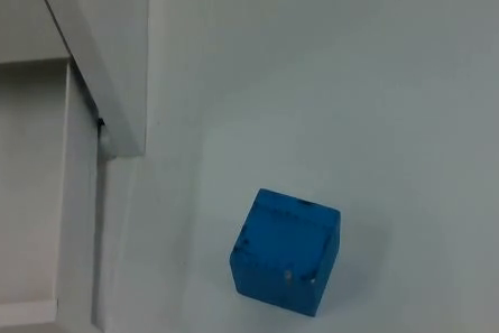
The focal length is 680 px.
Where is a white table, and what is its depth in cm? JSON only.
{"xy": [492, 153], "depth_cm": 47.0}
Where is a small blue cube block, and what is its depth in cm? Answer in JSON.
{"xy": [285, 250], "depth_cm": 37.6}
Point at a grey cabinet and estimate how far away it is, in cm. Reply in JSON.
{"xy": [90, 29], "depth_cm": 36.7}
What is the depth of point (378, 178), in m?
0.461
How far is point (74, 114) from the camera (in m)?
0.400
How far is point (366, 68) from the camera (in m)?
0.512
